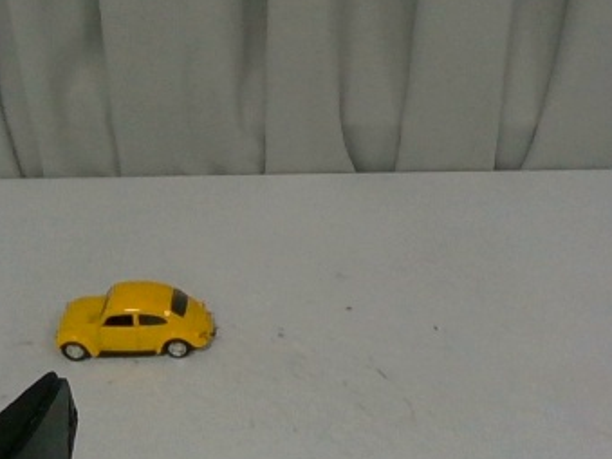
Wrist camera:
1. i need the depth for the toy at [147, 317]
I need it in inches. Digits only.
18.0
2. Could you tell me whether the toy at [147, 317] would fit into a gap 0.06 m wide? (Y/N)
Y.
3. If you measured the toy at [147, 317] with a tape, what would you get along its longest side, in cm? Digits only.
10.1
